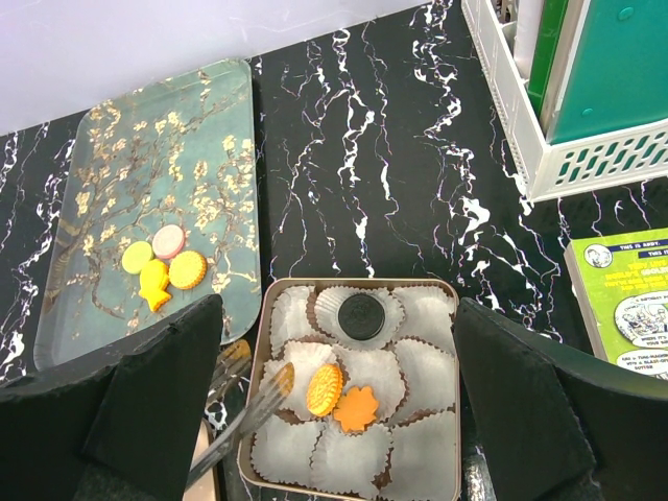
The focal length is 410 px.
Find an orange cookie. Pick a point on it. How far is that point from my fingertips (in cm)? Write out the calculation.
Where the fingertips would meet: pixel (333, 308), depth ≈ 14.9 cm
Orange cookie: pixel (356, 409), depth ≈ 36.9 cm
Ahead = object depth - fingertip depth = 36.9 - 14.9 = 22.0 cm
Right of the fingertips ≈ 1.8 cm
Down from the fingertips ≈ 12.1 cm
Straight-line distance = √(ahead² + right² + down²) = √(22.0² + 1.8² + 12.1²) = 25.2 cm
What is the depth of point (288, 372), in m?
0.40
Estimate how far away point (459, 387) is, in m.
0.36
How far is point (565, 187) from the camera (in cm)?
40.9
